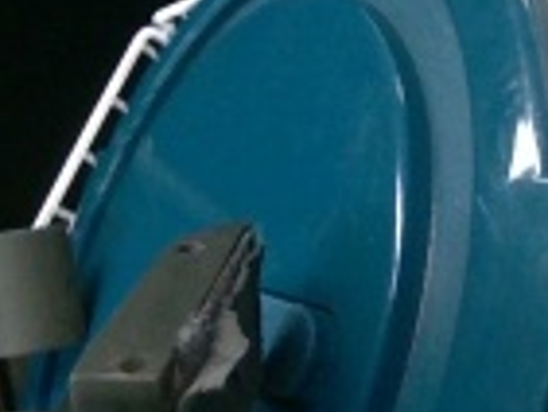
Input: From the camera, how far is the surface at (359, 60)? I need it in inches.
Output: approx. 4.8in
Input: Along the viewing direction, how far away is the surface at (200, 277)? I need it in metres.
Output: approx. 0.086m
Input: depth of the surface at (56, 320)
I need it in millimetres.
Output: approx. 170mm
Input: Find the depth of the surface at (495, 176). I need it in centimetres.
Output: approx. 8.3cm
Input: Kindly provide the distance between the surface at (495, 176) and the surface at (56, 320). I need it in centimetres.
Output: approx. 11.0cm
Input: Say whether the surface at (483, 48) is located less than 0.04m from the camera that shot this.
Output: no
